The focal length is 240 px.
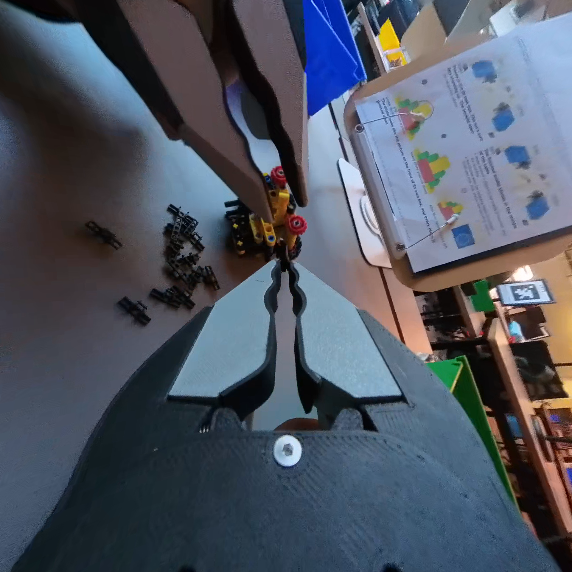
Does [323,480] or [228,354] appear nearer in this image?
[323,480]

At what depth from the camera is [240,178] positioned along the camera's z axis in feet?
0.401

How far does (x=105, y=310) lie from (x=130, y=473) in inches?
4.85

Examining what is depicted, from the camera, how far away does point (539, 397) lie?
6.169 ft

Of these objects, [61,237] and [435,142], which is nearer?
[61,237]

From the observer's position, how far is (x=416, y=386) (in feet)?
0.220

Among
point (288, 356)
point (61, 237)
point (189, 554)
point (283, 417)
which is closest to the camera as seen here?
point (189, 554)

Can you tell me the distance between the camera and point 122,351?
0.465ft

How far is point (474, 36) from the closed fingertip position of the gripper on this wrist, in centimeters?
48.0

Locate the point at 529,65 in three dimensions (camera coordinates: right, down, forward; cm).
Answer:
(34.0, -30.9, 33.6)

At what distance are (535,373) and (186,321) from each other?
2.533m

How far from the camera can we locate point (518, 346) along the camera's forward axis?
1937 millimetres

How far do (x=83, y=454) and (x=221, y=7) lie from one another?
221 millimetres

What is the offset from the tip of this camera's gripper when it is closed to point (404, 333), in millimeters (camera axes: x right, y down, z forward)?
(235, 109, 322)

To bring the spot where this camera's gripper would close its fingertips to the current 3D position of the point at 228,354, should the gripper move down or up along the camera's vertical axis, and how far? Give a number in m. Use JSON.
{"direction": "down", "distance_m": 0.036}

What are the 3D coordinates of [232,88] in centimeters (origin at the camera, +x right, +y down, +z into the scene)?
(-6.3, -23.5, 28.6)

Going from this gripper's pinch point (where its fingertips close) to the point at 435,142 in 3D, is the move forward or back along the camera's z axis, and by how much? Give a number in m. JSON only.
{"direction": "forward", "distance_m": 0.203}

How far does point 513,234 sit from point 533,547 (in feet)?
1.378

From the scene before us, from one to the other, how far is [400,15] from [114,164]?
3.234 m

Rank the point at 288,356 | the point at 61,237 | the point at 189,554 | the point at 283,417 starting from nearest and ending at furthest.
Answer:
the point at 189,554 → the point at 61,237 → the point at 283,417 → the point at 288,356

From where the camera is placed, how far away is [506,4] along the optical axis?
4.987 meters

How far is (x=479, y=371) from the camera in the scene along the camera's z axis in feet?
5.536

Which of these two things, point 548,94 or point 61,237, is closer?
point 61,237

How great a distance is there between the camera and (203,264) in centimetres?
19.7

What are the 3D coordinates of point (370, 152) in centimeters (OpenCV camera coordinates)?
(12.6, -19.9, 35.8)

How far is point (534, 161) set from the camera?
332 mm

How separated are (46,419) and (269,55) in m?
0.198
